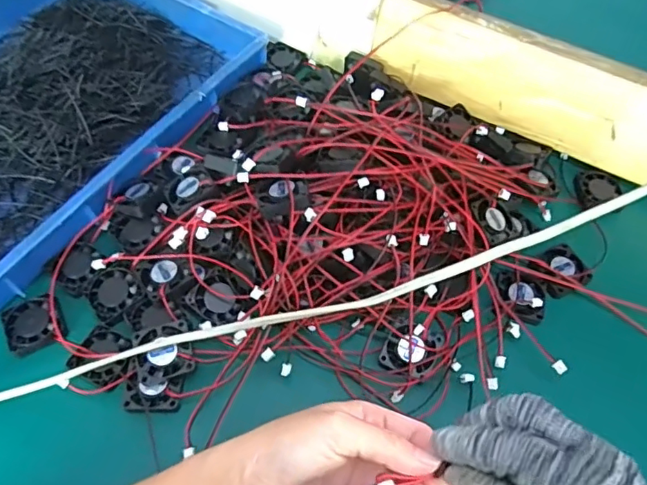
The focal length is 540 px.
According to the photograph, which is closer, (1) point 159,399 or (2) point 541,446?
(2) point 541,446

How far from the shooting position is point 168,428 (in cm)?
39.6

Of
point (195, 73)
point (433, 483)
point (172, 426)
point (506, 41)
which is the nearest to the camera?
point (433, 483)

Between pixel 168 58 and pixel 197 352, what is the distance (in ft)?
1.082

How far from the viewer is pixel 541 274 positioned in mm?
450

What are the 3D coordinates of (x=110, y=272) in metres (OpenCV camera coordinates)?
(-0.173, 0.025, 0.447)

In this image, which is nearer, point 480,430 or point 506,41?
point 480,430

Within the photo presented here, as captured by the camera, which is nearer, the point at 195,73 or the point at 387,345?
the point at 387,345

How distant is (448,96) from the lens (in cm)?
54.3

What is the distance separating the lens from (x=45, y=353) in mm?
418

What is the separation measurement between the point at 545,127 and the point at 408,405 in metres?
0.301

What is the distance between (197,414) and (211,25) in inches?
16.35

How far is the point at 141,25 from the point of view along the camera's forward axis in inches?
23.13

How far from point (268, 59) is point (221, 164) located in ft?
0.563

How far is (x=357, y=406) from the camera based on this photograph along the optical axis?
316 millimetres

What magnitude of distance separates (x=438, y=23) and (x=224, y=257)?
29.5 centimetres

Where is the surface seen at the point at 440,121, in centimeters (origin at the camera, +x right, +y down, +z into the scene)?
(11.4, -11.9, 52.3)

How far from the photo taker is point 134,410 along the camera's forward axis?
397 millimetres

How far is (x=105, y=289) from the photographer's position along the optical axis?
0.443 metres

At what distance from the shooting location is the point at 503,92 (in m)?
0.514

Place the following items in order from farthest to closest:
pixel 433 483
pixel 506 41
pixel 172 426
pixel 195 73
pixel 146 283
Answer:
1. pixel 195 73
2. pixel 506 41
3. pixel 146 283
4. pixel 172 426
5. pixel 433 483

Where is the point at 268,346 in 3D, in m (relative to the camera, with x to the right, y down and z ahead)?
(-0.039, 0.076, 0.394)

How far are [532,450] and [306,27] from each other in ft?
1.613
